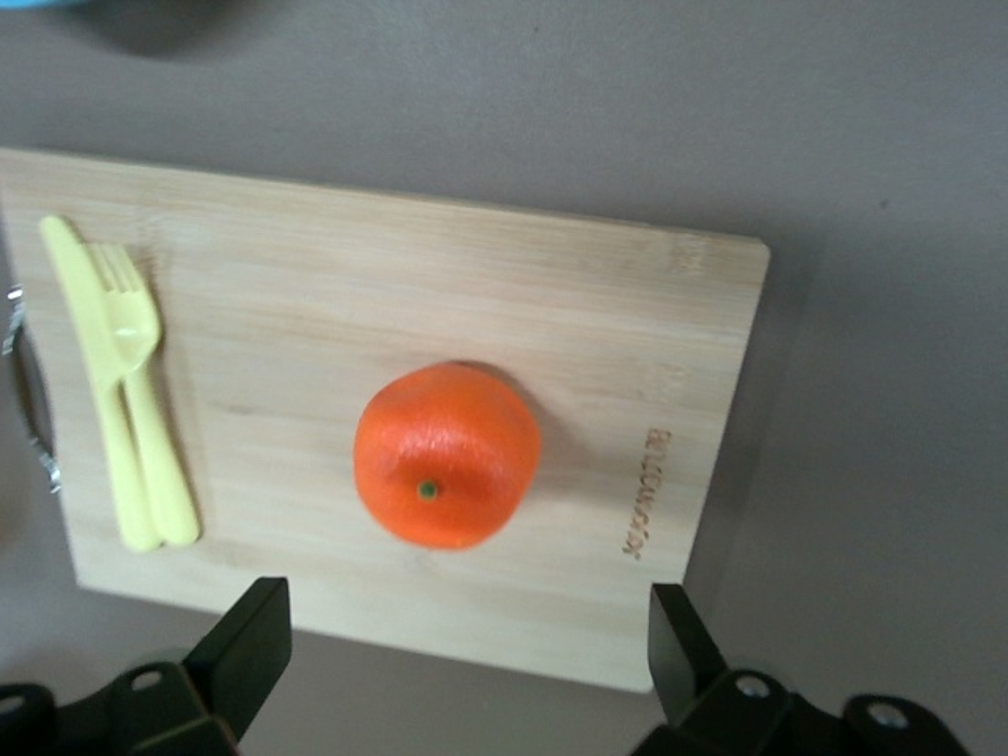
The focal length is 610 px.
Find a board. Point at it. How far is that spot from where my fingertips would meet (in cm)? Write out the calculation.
Where the fingertips would meet: pixel (470, 615), depth: about 16.4 cm
Board: pixel (394, 270), depth: about 25.7 cm
Ahead = object depth - fingertip depth = 25.7 - 16.4 = 9.3 cm
Right of the fingertips: about -3.8 cm
Down from the fingertips: about -11.0 cm
Distance = sqrt(ahead^2 + right^2 + down^2) = sqrt(9.3^2 + (-3.8)^2 + (-11.0)^2) = 14.9 cm
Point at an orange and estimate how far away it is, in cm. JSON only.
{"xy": [448, 457], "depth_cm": 22.7}
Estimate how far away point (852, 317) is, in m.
0.255
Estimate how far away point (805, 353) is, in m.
0.263
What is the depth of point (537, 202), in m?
0.252
